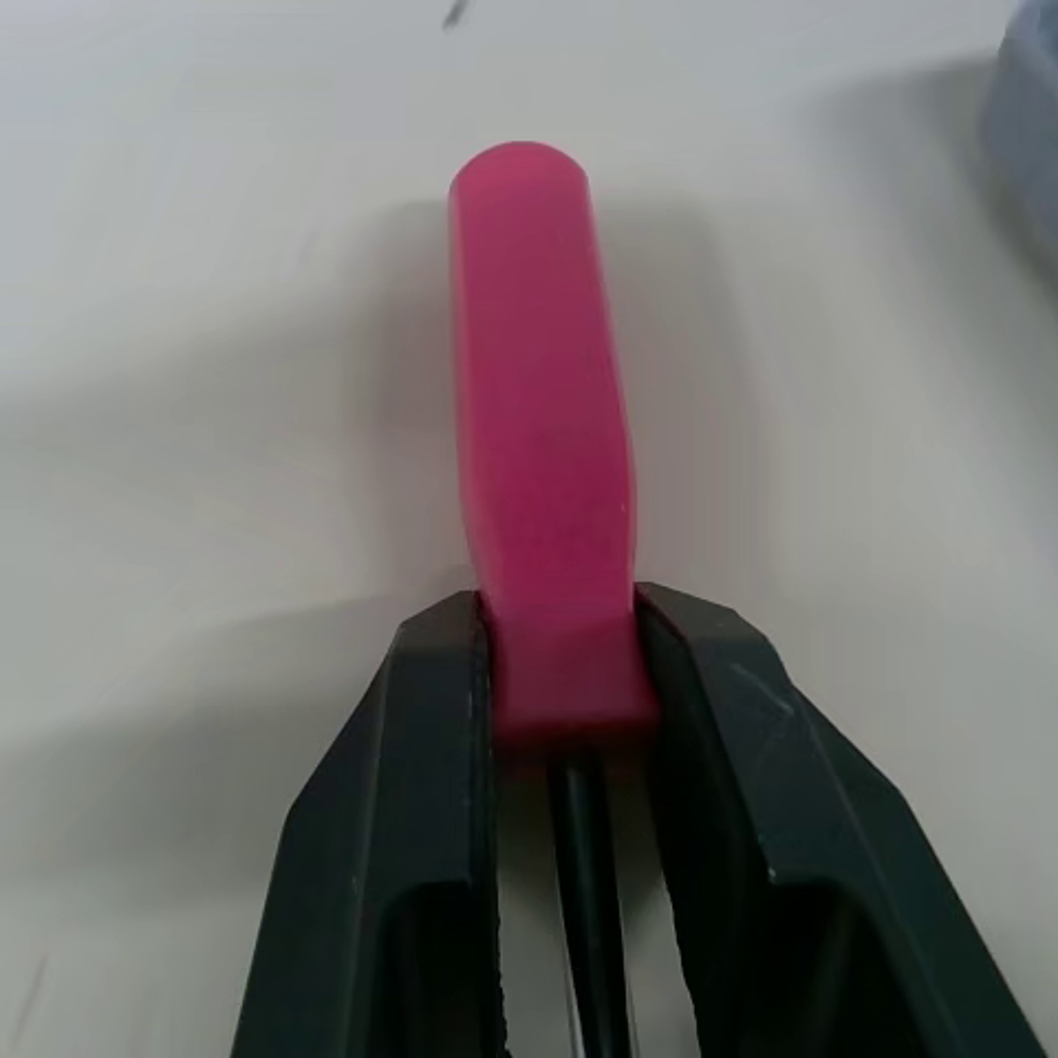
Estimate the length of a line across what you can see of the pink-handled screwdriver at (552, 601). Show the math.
Actual size ≈ 1.5 cm
Edge pixels: (484, 608), (631, 594)
Apparent size = √((631 − 484)² + (608 − 594)²) = 148 px
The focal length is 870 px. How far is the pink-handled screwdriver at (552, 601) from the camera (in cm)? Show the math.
Distance = focal length × actual size / apparent size = 870 × 1.5 / 148 = 8.8 cm
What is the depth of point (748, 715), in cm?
6.8
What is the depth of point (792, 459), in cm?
11.2
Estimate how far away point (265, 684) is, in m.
0.100
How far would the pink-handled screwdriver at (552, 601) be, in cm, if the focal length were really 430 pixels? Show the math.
Distance = focal length × actual size / apparent size = 430 × 1.5 / 148 = 4.4 cm
